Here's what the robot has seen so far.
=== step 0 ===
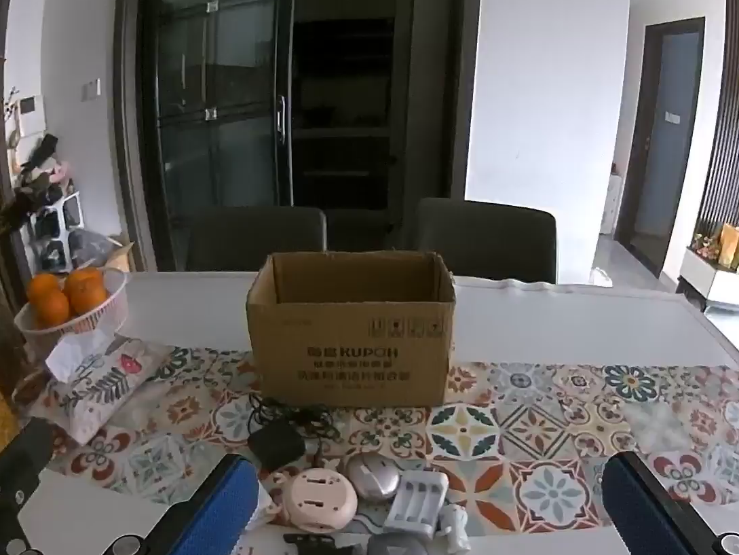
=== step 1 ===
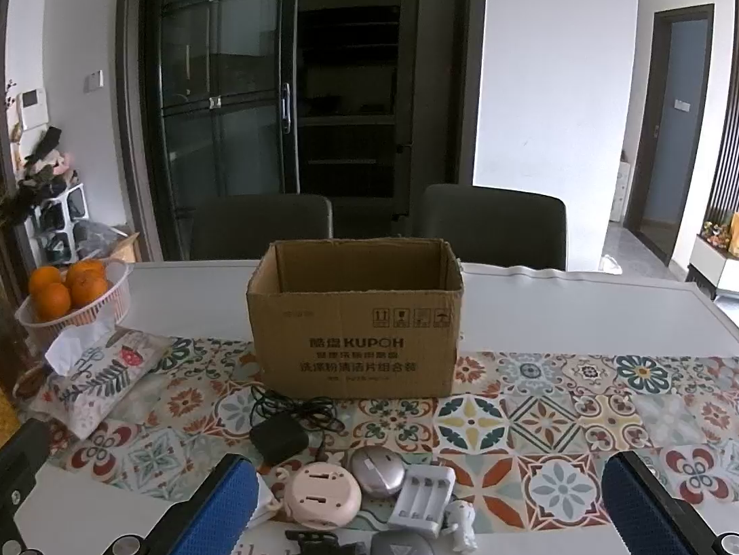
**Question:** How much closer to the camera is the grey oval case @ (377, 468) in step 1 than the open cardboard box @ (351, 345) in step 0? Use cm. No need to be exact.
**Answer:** 7cm

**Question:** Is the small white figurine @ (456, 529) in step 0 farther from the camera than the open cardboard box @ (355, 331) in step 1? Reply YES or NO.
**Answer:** NO

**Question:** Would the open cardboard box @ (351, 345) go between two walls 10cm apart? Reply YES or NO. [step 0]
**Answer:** NO

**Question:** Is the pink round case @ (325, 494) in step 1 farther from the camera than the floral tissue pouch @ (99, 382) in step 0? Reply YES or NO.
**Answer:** NO

